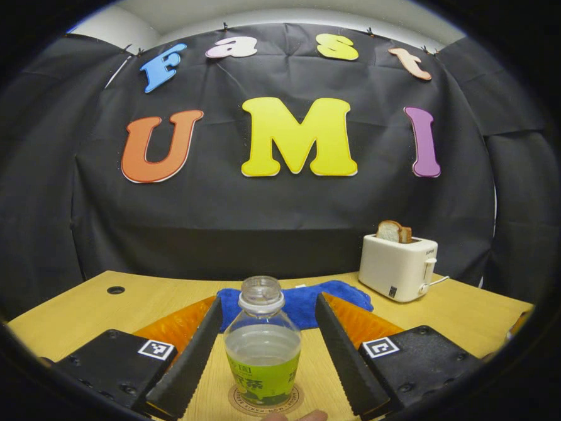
Estimate depth: the surface at (x=354, y=194). In m, please.
=> Roughly 0.507 metres
In the actual world, the surface at (x=249, y=107) is how far from the surface at (x=354, y=194) (m)?
=> Roughly 0.385 metres
Please tell me the depth of the surface at (x=307, y=287) as seen from the camera. In m, please.
=> Roughly 0.417 metres
Q: distance between the surface at (x=202, y=280) and the surface at (x=307, y=287) (m)?
=> Roughly 0.278 metres
Compute the depth of the surface at (x=249, y=107) in camera coordinates. In m, please.
=> Roughly 0.469 metres
Please verify whether the lens is less than 0.6 metres from the surface at (x=283, y=256). (yes/no)
=> Yes
Depth reading at the surface at (x=202, y=280) (m)?
=> Roughly 0.479 metres
What's the range from the camera to the surface at (x=203, y=245) (m)?
=> Roughly 0.463 metres
